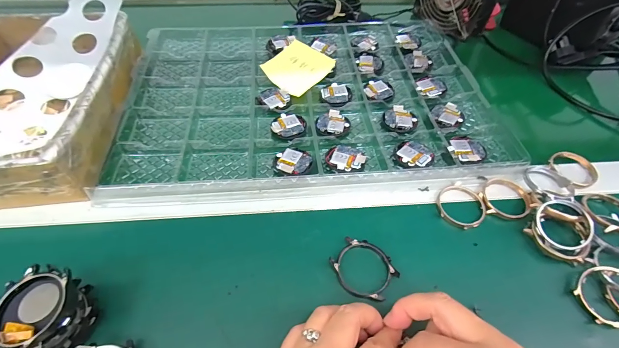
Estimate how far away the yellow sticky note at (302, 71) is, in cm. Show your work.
Edges: (275, 85), (319, 51)
Physical size ≈ 7.5 cm
Size in the image = sqrt((319 - 275)^2 + (85 - 51)^2) = 56 px
Focal length ≈ 310 px
Distance = focal length * physical size / size in the image = 310 * 7.5 / 56 = 41.5 cm
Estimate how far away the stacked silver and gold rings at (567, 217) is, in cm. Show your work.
Edges: (534, 212), (591, 246)
Physical size ≈ 6.0 cm
Size in the image = sqrt((591 - 534)^2 + (246 - 212)^2) = 66 px
Distance = focal length * physical size / size in the image = 310 * 6.0 / 66 = 28.2 cm
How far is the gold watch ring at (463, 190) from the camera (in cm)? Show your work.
Edges: (437, 194), (484, 218)
Physical size ≈ 5.2 cm
Size in the image = sqrt((484 - 437)^2 + (218 - 194)^2) = 53 px
Distance = focal length * physical size / size in the image = 310 * 5.2 / 53 = 30.4 cm
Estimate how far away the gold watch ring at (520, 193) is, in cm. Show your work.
Edges: (481, 189), (536, 205)
Physical size ≈ 5.7 cm
Size in the image = sqrt((536 - 481)^2 + (205 - 189)^2) = 57 px
Distance = focal length * physical size / size in the image = 310 * 5.7 / 57 = 31.0 cm
